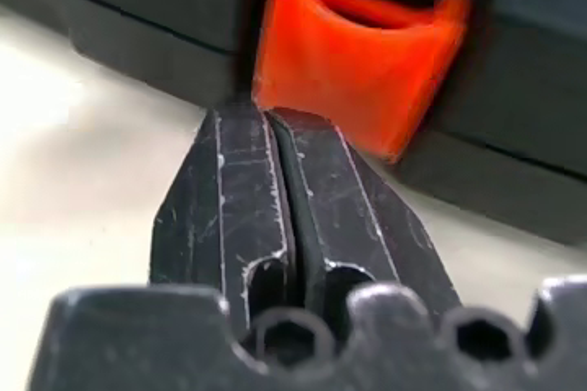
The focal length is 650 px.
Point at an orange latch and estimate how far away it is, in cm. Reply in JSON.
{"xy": [362, 44], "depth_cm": 9.7}
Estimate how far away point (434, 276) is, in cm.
6.1
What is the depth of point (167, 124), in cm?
14.3
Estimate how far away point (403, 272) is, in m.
0.061
